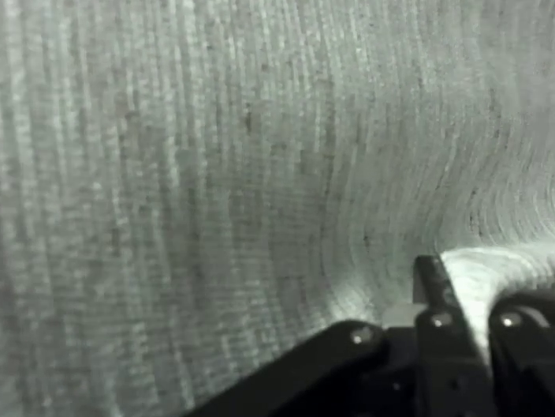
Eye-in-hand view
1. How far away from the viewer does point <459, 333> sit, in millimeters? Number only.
119
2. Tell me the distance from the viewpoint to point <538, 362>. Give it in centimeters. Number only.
10.0
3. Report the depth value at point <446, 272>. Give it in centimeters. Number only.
15.0
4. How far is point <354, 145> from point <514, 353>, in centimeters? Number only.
7.9
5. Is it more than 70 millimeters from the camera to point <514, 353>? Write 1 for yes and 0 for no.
1
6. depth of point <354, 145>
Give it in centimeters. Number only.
16.9
